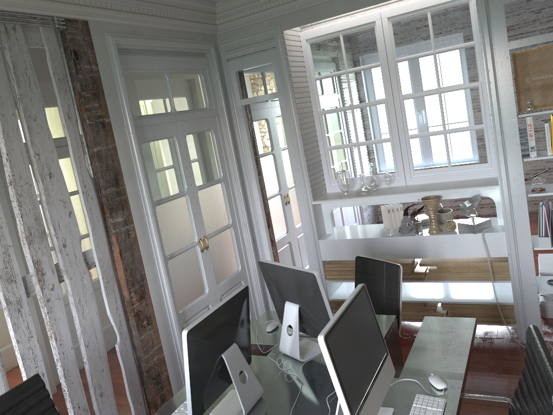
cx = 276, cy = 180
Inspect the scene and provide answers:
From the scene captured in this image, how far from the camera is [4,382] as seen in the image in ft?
7.82

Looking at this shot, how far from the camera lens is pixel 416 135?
395 centimetres

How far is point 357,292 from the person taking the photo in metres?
1.95

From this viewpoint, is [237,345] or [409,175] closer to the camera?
[237,345]

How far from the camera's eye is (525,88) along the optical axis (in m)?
3.36

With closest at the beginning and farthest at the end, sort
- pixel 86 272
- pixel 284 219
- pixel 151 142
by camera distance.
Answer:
pixel 86 272 → pixel 151 142 → pixel 284 219

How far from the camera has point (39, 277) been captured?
2.60 metres

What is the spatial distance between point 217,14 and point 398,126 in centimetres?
180

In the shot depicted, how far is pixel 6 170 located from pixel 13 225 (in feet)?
5.93

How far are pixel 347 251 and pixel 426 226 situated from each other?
27.2 inches

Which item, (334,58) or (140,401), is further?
(334,58)

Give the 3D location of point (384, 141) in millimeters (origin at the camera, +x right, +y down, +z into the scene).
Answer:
(922, -333, 4091)

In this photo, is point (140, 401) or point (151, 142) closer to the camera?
point (140, 401)

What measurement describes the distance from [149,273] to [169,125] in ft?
3.71

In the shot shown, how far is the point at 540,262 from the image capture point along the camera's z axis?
4.05m

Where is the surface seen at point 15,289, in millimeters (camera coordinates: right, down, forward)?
(-1351, 564, 2474)

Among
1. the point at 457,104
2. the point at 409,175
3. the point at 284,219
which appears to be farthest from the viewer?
the point at 284,219

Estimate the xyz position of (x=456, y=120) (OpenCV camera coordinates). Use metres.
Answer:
(1.44, -0.48, 3.81)

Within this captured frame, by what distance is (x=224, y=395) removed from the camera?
227 cm

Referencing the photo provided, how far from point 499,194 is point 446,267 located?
682 millimetres

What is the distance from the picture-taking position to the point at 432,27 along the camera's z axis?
3.76 metres

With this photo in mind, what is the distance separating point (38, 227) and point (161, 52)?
1.69 m

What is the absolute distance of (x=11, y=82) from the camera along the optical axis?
2.58 m
